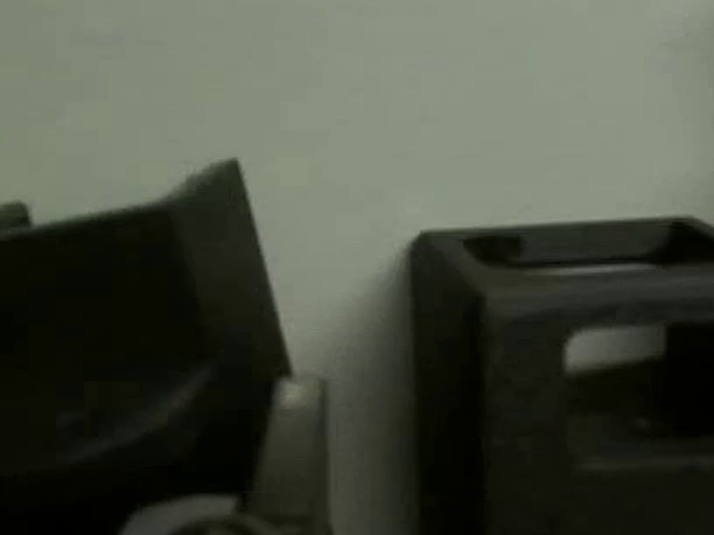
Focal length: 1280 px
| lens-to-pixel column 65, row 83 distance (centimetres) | 18.7 |
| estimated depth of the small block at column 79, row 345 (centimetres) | 14.2 |
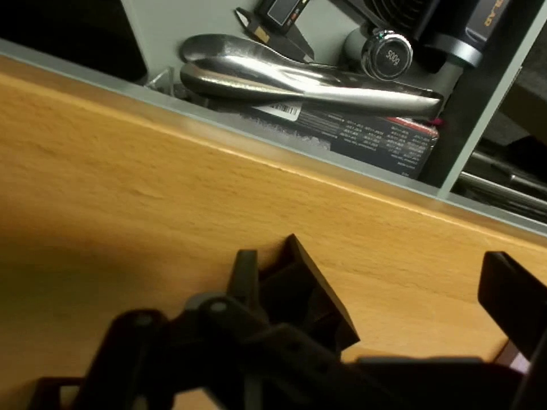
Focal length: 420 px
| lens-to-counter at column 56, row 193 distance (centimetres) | 22.7 |
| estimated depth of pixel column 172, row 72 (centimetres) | 32.4 |
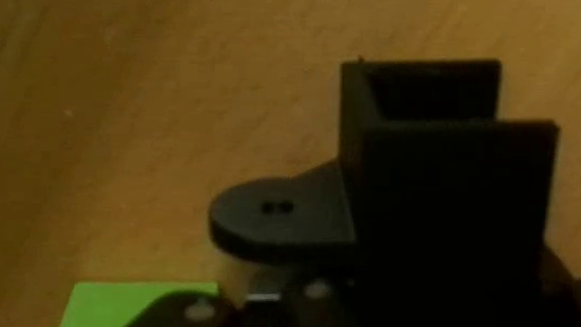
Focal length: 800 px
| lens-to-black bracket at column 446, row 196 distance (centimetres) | 12.2 |
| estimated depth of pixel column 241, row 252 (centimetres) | 13.6 |
